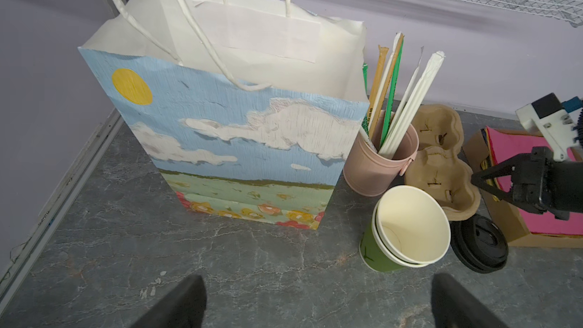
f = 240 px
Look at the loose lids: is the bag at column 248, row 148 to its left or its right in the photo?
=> left
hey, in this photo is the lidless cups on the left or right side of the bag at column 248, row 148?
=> right
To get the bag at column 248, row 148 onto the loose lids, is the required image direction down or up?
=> down
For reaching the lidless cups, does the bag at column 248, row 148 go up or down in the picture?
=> down
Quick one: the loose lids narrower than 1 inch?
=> no
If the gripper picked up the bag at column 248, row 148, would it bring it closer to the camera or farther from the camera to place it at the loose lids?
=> farther
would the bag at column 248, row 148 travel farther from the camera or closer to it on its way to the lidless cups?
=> farther
